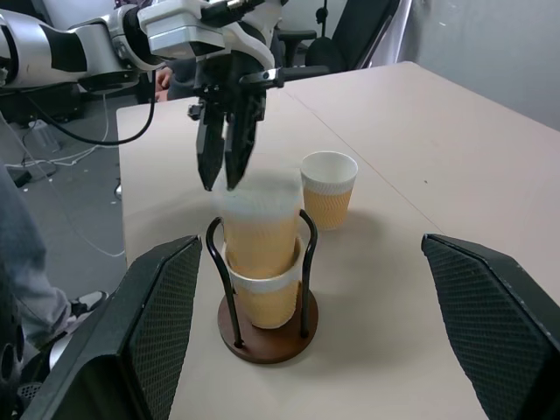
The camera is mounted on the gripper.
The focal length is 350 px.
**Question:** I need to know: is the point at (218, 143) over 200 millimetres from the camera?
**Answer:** Yes.

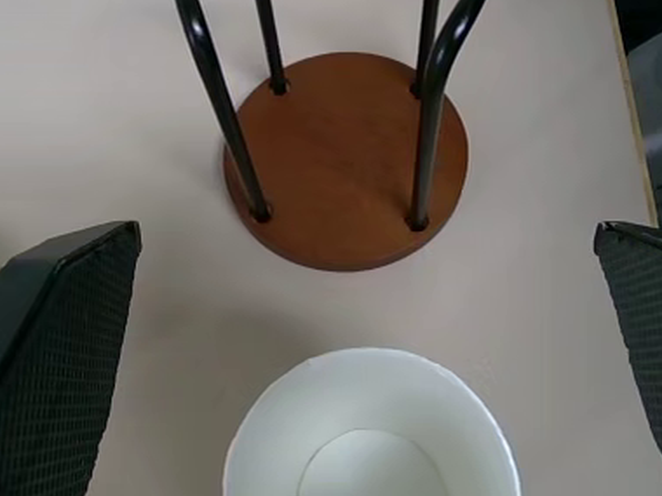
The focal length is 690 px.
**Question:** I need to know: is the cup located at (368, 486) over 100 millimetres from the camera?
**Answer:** Yes.

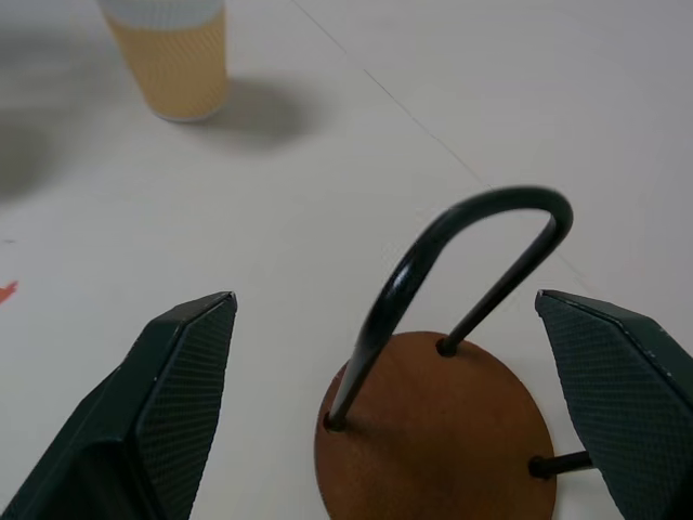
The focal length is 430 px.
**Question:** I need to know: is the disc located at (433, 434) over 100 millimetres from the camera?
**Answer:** Yes.

